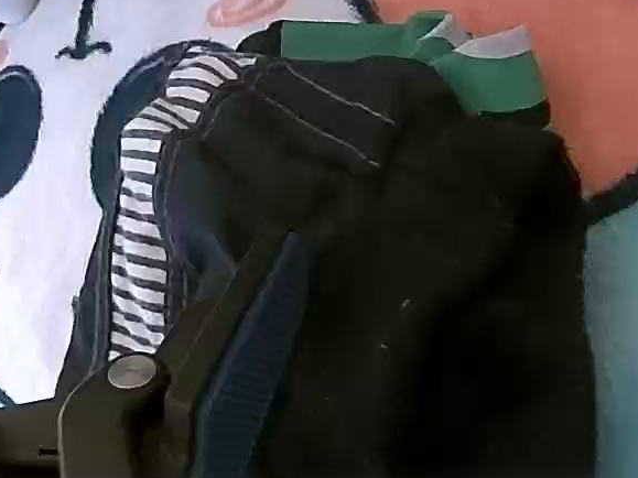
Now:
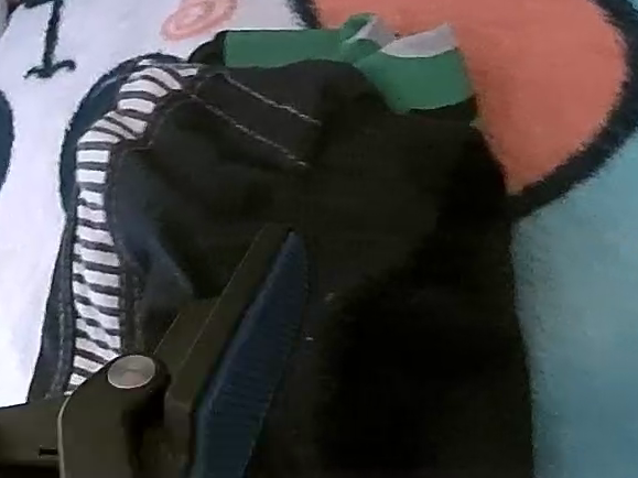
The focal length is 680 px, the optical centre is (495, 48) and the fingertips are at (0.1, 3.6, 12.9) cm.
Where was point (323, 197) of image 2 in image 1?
[393, 199]
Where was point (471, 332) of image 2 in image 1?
[538, 341]
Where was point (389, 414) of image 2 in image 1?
[457, 424]
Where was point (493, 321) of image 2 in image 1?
[560, 330]
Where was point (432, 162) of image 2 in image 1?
[510, 167]
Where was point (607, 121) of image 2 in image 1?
out of view
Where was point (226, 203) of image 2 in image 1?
[292, 201]
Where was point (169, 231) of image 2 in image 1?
[228, 228]
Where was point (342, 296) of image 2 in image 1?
[416, 303]
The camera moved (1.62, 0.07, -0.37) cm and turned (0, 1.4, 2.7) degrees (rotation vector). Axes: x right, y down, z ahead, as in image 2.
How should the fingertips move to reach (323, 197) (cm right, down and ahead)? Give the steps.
Match in image 1: (393, 199)
Lens distortion: too large to triangulate
Depth ~ 16.6 cm
Right of the camera ~ -4.4 cm
Down from the camera ~ 3.8 cm
From the fingertips = (right, down, depth) - fingertips = (-4.4, 3.8, 16.6) - (0.1, 3.6, 12.9) = (-4.5, 0.2, 3.7) cm
Would closing now pinch that exact spot? no
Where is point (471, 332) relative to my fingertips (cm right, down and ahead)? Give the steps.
Match in image 1: (538, 341)
Lens distortion: too large to triangulate
Depth ~ 15.5 cm
Right of the camera ~ -0.6 cm
Down from the camera ~ 6.9 cm
From the fingertips = (right, down, depth) - fingertips = (-0.6, 6.9, 15.5) - (0.1, 3.6, 12.9) = (-0.7, 3.3, 2.6) cm
Would closing now pinch that exact spot? no
